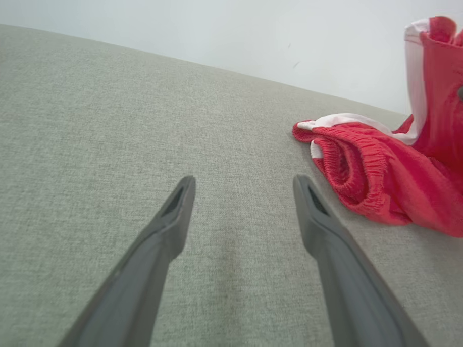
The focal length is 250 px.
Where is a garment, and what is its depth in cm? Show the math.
Position in the image: (440, 174)
Opposite edges: (396, 224), (457, 33)
Span in pixels = sqrt((457 - 396)^2 + (224 - 33)^2) = 201 px
Physical span ≈ 15.8 cm
Depth = focal length * physical span / span in pixels = 250 * 15.8 / 201 = 19.7 cm
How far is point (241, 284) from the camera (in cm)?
13.8
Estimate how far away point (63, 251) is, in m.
0.12
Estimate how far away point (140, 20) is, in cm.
47.5
